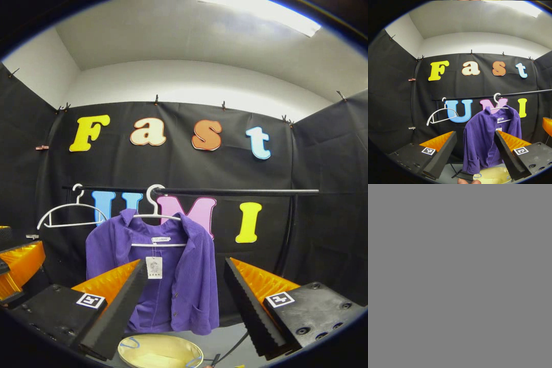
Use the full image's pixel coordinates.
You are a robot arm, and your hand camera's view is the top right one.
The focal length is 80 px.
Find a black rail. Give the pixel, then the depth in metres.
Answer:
(516, 94), 0.374 metres

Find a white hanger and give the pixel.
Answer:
(498, 107)

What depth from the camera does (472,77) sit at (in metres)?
1.026

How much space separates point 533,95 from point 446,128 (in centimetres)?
129.5

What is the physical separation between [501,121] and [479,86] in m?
0.627

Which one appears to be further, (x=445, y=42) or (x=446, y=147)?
(x=445, y=42)

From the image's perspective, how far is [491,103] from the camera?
89.3cm

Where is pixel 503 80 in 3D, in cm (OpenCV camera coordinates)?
(56.1, -18.4, 95.7)

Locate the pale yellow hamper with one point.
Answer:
[492, 176]

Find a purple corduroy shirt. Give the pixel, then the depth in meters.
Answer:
(481, 139), 0.364 meters

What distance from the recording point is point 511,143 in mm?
74

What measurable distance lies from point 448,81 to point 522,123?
119.6 centimetres

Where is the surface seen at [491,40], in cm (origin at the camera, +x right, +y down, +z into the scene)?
(59.5, -126.4, 130.2)

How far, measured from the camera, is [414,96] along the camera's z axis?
3.383 feet

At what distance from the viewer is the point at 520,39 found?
127.7 cm

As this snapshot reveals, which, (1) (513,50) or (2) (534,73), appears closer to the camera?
(2) (534,73)

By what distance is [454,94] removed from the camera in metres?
1.003

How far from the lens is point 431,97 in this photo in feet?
3.406

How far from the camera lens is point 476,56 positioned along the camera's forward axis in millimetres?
1094

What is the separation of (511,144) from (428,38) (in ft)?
8.253
